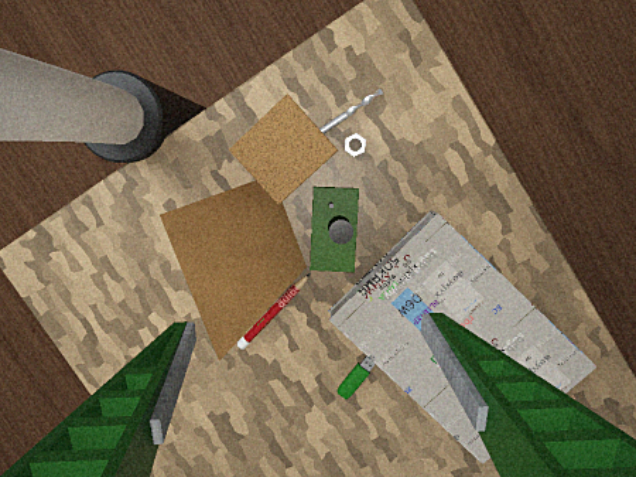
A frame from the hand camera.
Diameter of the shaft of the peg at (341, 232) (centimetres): 2.3
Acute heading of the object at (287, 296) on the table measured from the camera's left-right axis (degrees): 47
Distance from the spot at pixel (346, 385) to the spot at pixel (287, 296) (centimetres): 11.5
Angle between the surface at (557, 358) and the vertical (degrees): 90
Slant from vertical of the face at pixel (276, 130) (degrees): 90
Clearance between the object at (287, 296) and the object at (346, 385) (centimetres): 9.8
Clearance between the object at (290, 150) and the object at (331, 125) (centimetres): 0.4
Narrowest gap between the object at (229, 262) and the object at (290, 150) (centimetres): 0.5
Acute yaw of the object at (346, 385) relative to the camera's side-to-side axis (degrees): 53
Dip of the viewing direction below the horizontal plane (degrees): 80
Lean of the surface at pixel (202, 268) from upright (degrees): 18
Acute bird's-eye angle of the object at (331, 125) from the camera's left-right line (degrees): 33
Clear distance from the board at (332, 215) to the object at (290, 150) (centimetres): 1.2
